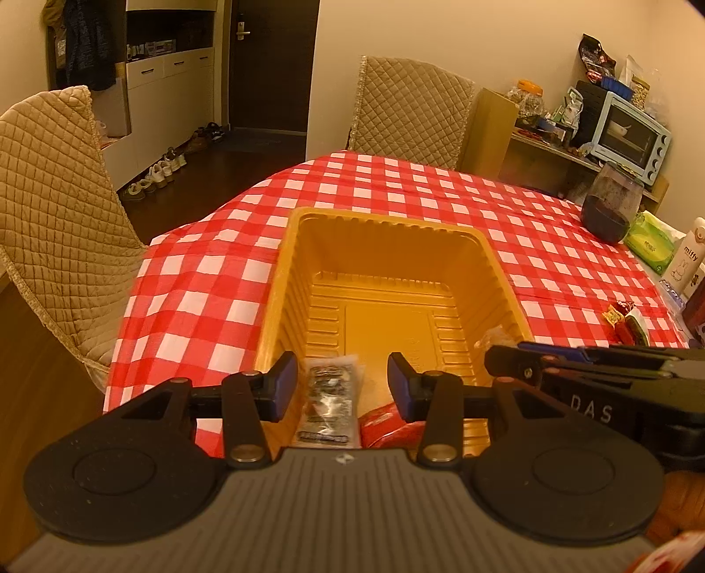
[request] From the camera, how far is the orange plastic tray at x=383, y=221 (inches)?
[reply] 13.4 inches
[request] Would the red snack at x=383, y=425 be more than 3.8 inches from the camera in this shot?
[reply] yes
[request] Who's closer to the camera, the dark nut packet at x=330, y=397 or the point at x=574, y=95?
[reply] the dark nut packet at x=330, y=397
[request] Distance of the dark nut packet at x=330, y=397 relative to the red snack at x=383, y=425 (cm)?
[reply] 4.4 centimetres
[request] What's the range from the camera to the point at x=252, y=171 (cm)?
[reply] 227.3 centimetres
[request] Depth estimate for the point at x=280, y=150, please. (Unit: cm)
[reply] 262.2 centimetres
